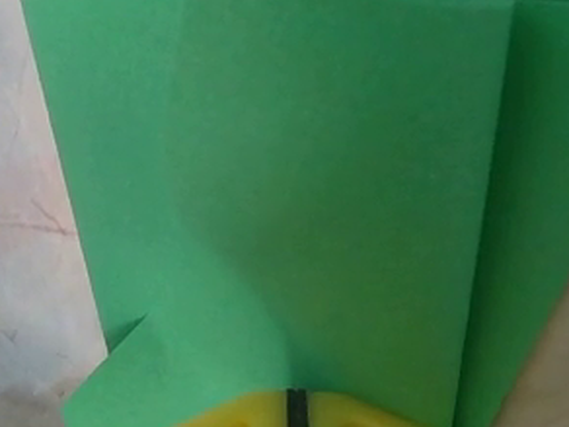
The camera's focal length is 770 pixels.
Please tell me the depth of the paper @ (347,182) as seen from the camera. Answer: 7.4 cm.
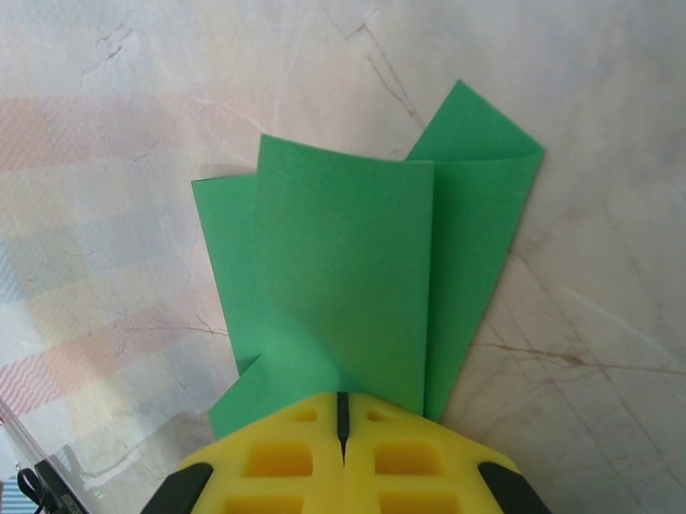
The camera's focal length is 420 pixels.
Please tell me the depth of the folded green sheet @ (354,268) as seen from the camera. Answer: 7.5 cm.
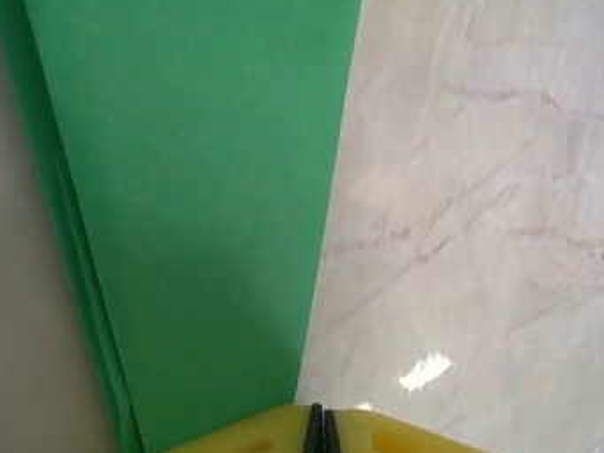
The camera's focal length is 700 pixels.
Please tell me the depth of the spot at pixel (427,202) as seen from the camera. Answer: 10.4 cm.
